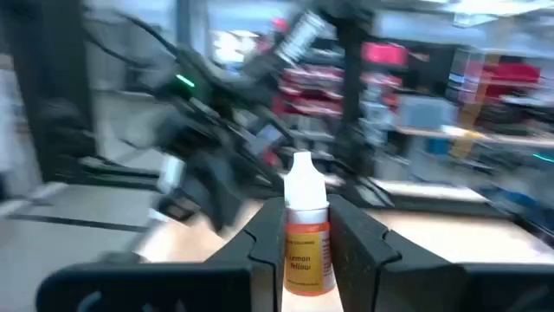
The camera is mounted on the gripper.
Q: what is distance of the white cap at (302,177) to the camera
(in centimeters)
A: The white cap at (302,177) sits about 10.1 centimeters away.
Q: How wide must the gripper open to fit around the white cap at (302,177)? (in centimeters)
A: 1.5 centimeters wide.
